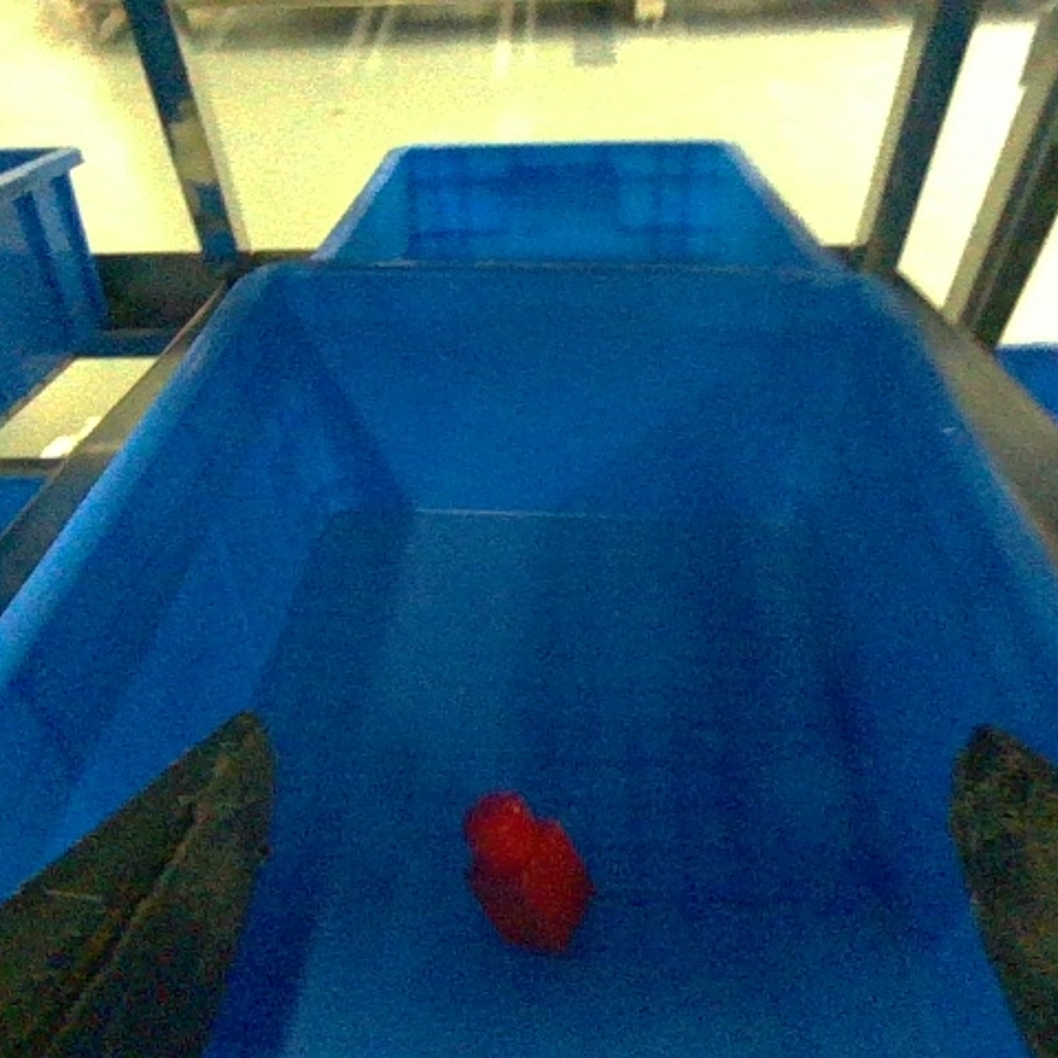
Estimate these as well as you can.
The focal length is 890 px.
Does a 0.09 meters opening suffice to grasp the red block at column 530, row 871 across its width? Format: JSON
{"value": true}

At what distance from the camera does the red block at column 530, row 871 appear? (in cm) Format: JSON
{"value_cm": 31.7}

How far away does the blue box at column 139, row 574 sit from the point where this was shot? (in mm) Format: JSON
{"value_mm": 319}

